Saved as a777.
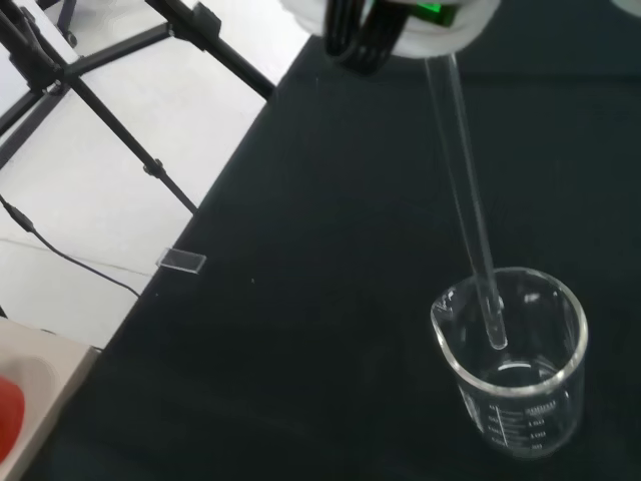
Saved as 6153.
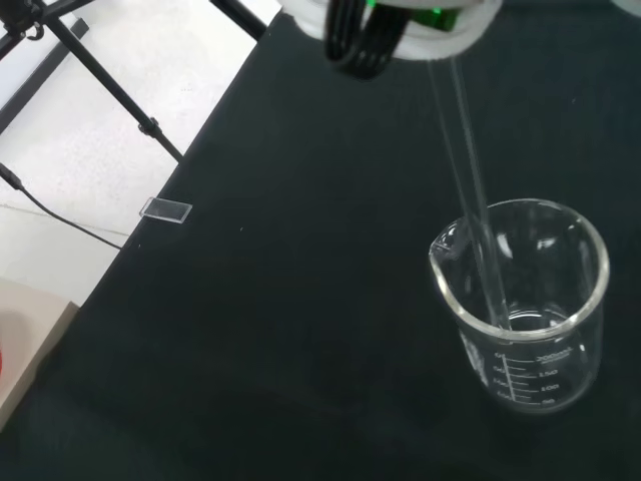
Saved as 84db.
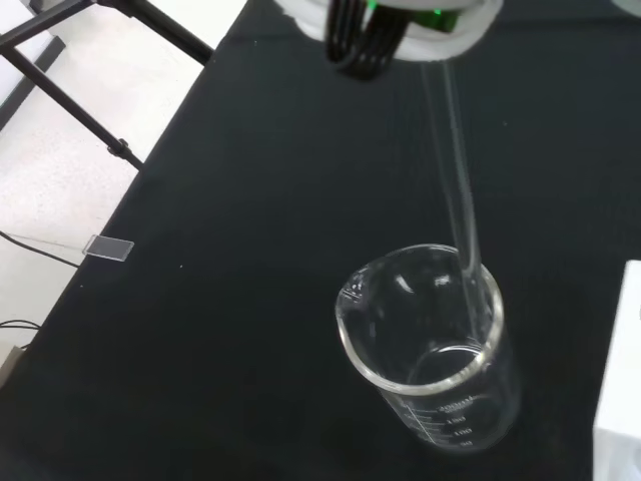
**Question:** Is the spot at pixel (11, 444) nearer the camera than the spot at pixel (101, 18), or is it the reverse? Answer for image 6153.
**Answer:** spot at pixel (11, 444)

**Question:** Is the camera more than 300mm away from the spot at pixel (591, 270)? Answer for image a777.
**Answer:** Yes.

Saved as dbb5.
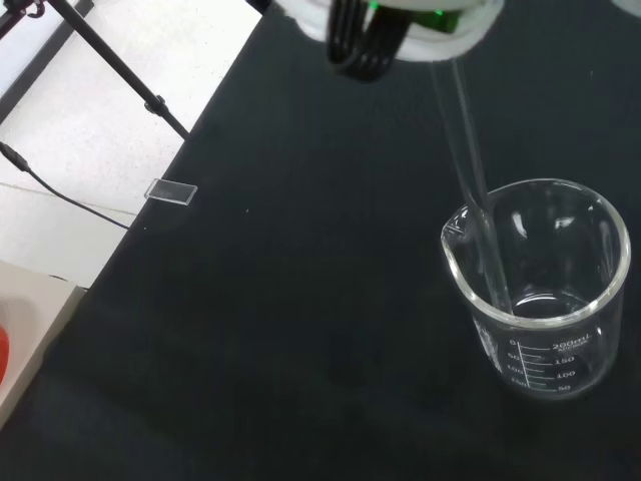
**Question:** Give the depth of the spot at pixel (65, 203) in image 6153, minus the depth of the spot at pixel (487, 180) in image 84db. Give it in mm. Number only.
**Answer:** 1418

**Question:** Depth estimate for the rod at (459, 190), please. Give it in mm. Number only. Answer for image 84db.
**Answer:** 399

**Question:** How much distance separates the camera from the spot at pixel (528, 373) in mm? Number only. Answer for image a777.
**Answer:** 369

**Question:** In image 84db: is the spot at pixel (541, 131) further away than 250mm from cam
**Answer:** Yes.

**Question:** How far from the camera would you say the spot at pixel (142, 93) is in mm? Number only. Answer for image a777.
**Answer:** 2190

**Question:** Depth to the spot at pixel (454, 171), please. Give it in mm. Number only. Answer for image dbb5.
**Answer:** 402

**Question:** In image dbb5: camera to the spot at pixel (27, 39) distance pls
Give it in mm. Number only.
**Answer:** 2194

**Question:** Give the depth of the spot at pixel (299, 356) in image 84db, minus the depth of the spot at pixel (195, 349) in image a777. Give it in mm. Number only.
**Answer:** -94

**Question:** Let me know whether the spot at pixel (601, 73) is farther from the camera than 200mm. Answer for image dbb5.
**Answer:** Yes.

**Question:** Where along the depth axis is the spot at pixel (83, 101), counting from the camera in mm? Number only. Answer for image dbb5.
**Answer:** 2026

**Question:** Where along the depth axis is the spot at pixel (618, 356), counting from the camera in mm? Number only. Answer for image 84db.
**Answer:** 227

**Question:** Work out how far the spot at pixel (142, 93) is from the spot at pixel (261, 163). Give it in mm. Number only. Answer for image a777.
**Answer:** 1773

